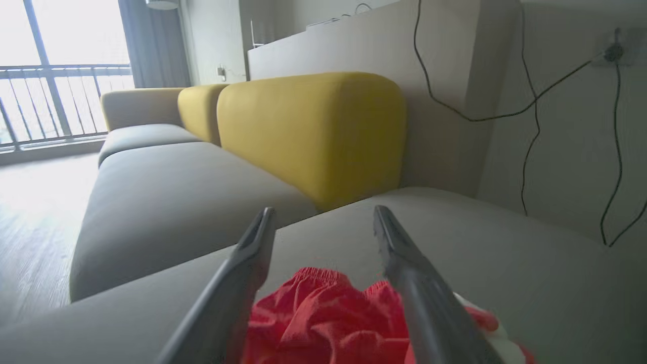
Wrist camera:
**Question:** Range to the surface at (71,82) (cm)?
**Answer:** 267.7

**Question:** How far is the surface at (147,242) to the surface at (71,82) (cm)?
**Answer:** 364.3

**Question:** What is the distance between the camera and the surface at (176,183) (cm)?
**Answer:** 76.5

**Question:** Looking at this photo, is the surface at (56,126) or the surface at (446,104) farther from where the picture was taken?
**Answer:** surface at (56,126)

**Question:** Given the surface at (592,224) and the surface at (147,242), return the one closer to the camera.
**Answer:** surface at (147,242)

